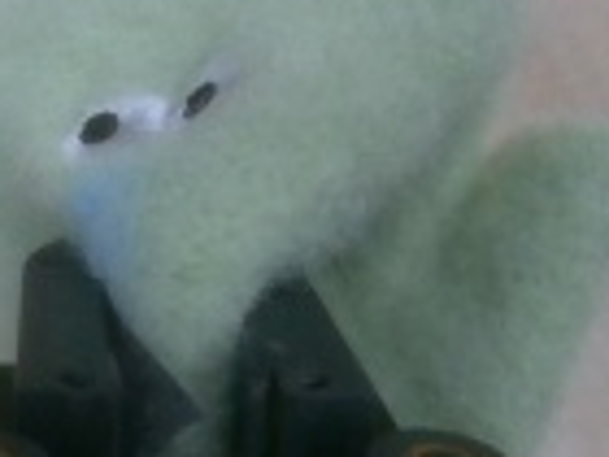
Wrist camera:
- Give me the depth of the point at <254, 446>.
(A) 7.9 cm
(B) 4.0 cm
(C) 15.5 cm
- A
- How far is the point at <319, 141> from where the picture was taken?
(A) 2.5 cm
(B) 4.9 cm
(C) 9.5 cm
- C
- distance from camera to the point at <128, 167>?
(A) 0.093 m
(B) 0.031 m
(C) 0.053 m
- A
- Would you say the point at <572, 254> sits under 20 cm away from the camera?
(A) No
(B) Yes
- B
